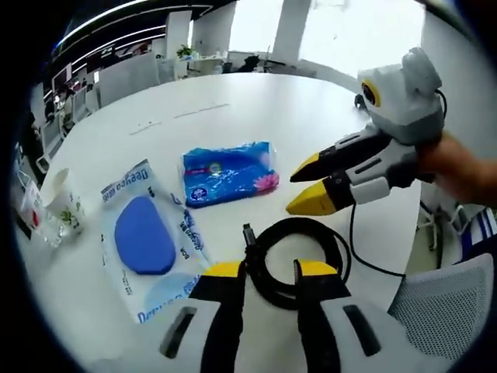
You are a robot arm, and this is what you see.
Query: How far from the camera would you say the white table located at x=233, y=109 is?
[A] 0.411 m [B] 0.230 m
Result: [A] 0.411 m
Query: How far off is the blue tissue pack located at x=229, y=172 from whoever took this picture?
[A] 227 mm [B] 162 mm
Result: [A] 227 mm
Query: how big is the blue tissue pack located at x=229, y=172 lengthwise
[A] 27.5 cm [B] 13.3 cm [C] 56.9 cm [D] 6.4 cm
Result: [B] 13.3 cm
